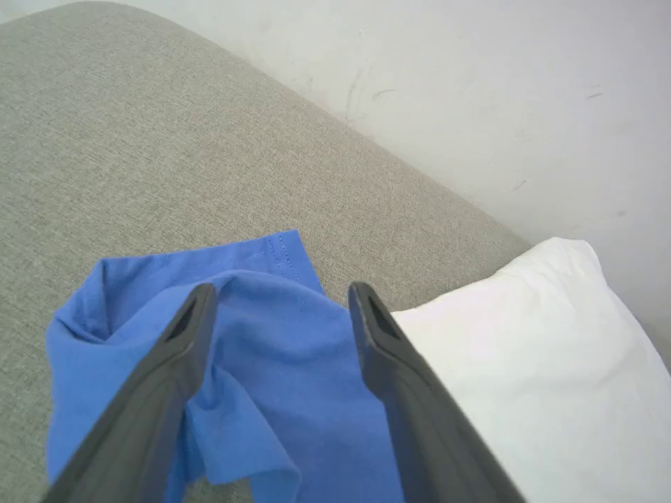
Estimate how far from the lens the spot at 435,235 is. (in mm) I'd estimate 317 mm.
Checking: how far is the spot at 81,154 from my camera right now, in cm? 20.2 cm from the camera.
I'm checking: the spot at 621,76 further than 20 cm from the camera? yes
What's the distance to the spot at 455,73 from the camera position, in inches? Estimated at 16.8 in.
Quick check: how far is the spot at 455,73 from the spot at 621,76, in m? Looks like 0.168 m.
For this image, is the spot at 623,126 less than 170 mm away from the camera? no
